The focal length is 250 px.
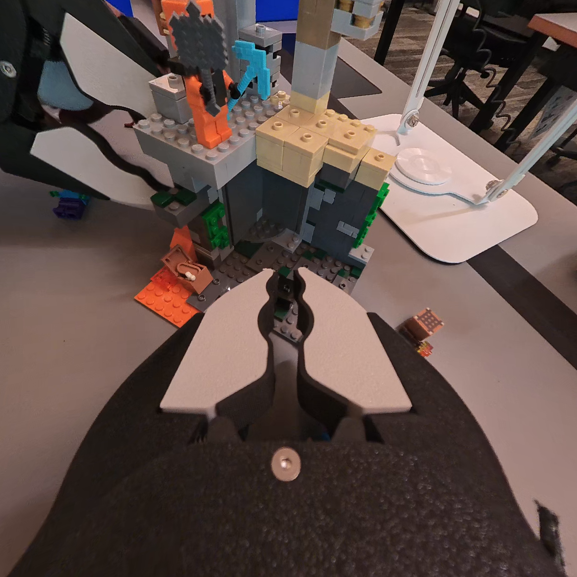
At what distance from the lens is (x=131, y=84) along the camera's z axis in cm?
13.0

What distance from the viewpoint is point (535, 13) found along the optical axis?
43.11 inches

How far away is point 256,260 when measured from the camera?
0.19 m

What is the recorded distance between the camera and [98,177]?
15.1cm

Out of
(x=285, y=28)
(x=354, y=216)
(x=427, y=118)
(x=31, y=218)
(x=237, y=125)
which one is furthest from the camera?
(x=285, y=28)

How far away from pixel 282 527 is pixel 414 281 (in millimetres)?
204

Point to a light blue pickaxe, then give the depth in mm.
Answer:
[251,66], 96 mm

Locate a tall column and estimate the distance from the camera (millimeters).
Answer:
(313, 44), 112 millimeters

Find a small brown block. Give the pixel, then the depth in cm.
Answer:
[423,325], 17.2 cm

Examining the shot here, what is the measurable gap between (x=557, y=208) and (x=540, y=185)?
0.04 meters

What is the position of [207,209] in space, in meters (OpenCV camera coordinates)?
(-0.048, -0.047, 0.146)

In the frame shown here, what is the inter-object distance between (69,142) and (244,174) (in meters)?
0.10

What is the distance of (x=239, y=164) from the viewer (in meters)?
0.12

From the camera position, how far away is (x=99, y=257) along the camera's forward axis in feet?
0.62

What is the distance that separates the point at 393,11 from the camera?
1747 mm

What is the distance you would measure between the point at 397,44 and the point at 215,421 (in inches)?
156.06

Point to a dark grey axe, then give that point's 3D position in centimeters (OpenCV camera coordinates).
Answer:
(200,38), at (-2.7, -7.7, 7.6)

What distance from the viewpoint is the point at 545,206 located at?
28.4 cm

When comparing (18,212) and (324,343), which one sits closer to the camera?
(324,343)

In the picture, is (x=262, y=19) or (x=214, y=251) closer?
(x=214, y=251)

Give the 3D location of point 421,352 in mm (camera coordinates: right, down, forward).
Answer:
(91, 44, 174)
